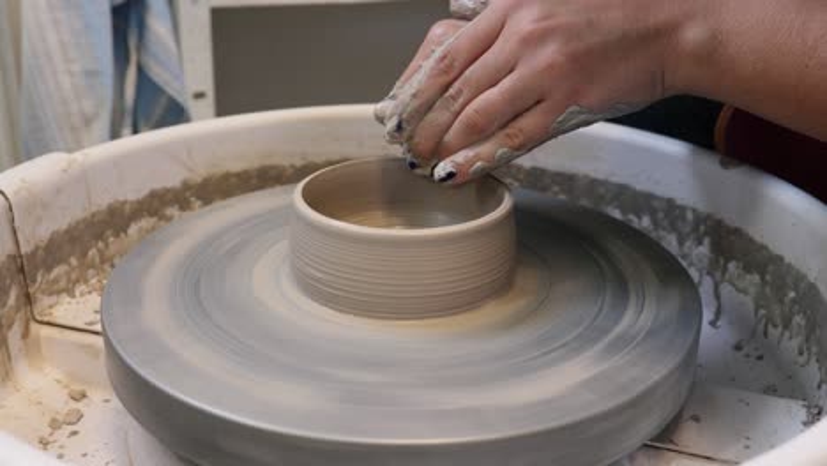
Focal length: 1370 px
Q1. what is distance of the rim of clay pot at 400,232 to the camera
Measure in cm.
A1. The depth is 67.4cm.

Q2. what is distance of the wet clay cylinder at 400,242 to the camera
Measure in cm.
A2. The depth is 67.5cm.

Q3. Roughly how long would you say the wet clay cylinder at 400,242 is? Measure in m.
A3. Maybe 0.115m.

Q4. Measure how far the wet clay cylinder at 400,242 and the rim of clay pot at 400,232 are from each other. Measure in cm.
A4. 0.5cm

